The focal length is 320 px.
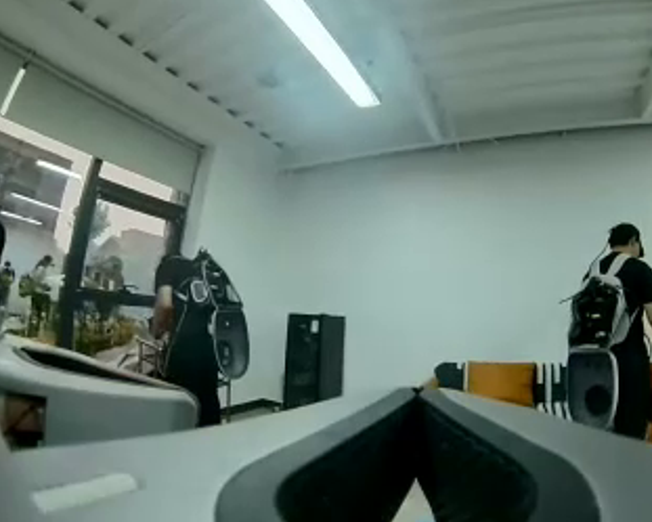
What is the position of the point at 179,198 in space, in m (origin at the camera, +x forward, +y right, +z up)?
(2.927, -1.374, 0.552)

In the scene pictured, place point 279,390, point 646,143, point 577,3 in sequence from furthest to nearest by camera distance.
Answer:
point 279,390, point 646,143, point 577,3

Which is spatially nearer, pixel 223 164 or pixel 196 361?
pixel 196 361

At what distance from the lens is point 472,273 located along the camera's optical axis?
242.5 centimetres

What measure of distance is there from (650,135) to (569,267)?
1.483 m

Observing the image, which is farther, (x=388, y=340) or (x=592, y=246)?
(x=388, y=340)

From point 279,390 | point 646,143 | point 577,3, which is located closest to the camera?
point 577,3

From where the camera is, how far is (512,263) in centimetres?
225.1

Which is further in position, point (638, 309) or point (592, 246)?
point (592, 246)

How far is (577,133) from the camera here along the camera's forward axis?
202.8cm

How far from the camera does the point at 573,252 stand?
1.979 metres

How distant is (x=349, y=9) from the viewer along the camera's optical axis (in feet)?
5.167

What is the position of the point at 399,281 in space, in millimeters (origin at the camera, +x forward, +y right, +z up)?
(2779, 647, -195)

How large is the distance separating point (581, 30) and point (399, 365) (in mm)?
2946

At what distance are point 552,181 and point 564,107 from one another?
2.226ft

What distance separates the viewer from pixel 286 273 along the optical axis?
3467 mm

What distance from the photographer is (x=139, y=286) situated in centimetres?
270.3

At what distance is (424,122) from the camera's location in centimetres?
238.1

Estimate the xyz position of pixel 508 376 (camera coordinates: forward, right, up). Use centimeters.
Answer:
(199.2, 128.3, -88.9)

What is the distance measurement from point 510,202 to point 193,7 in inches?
109.43

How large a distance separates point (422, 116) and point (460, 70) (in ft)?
1.610

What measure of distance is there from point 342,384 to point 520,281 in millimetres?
1869

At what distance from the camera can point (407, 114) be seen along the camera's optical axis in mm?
2559
